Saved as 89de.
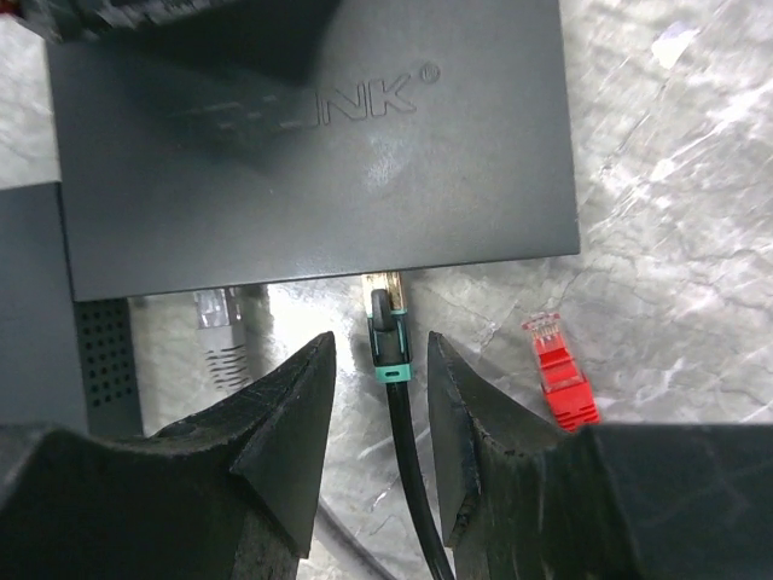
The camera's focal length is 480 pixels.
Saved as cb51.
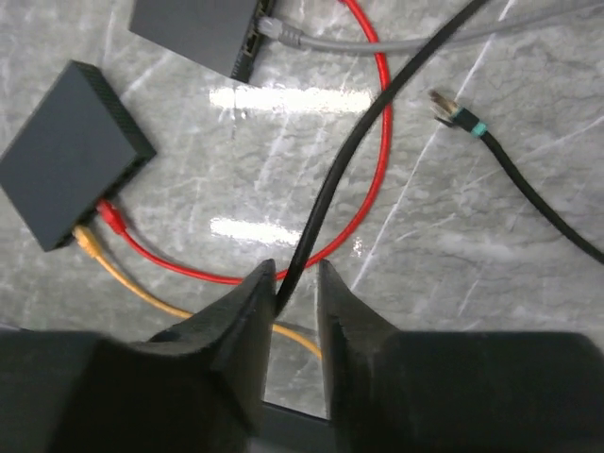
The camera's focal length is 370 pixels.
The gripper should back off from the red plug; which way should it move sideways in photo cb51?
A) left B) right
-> B
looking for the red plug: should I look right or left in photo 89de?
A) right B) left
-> A
